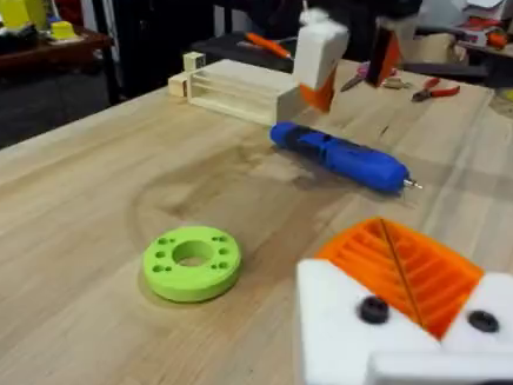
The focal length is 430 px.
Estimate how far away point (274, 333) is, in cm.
34.8
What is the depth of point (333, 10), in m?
0.413
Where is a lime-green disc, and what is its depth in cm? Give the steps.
Position in the image: (193, 256)
Edges: (144, 264), (239, 264)
Span in the image = 239 - 144 = 95 px
Actual span: about 8.4 cm
Depth = focal length * actual span / span in the image = 430 * 8.4 / 95 = 38.0 cm
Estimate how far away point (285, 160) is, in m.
0.591
